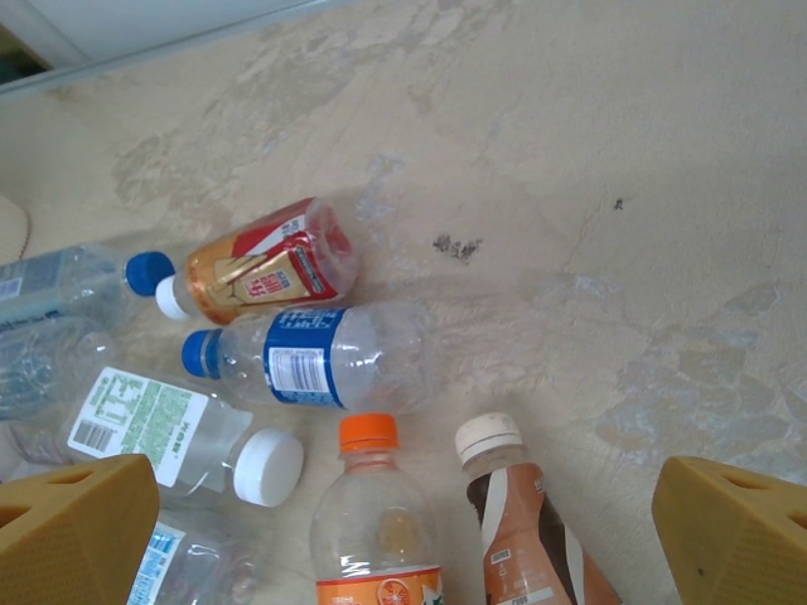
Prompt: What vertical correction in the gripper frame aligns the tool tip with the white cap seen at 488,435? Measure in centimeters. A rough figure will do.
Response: It's 9 centimeters down.

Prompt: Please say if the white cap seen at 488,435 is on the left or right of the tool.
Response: Right.

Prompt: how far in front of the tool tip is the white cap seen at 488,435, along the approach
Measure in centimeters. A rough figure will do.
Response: 11 centimeters.

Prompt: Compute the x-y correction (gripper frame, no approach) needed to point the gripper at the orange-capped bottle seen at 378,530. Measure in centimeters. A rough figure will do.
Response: 1 centimeter to the left and 12 centimeters down.

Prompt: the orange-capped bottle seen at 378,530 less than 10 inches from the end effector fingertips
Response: Yep.

